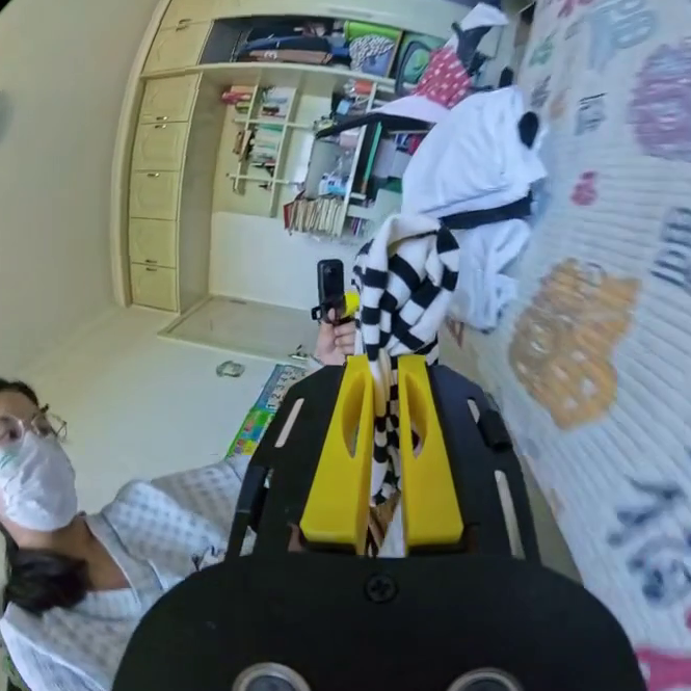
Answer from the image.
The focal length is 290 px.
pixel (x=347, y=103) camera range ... 166.4cm
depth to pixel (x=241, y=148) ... 202.0cm
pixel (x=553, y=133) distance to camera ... 27.4cm
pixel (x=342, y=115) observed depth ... 175.3cm
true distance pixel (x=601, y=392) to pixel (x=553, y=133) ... 35.5cm
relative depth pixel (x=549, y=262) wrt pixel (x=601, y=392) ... 10.4cm
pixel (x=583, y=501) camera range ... 16.2cm
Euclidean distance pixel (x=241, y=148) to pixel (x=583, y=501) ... 274.2cm
